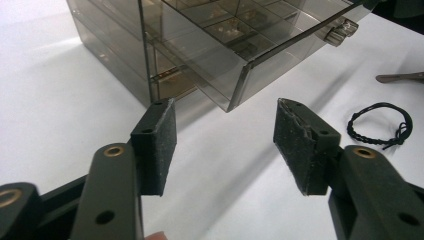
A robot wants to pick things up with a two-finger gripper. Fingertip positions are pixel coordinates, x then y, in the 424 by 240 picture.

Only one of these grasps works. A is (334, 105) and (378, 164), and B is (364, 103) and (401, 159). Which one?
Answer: B

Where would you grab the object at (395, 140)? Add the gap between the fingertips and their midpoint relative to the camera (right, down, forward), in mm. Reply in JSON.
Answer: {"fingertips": [[363, 105], [400, 156]], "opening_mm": 62, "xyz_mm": [166, 9, 212]}

